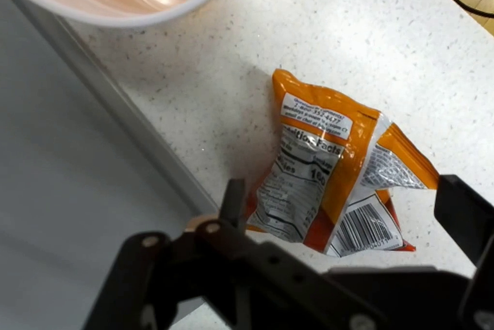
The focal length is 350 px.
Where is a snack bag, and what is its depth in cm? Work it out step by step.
Location: (320, 202)
Edges: (316, 250), (363, 104)
Size in the image = sqrt((363 - 316)**2 + (250 - 104)**2) = 153 px
True size ~ 9.0 cm
Depth = focal length * true size / size in the image = 350 * 9.0 / 153 = 20.6 cm
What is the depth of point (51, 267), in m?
0.25
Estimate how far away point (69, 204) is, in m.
0.24
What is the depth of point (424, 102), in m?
0.25
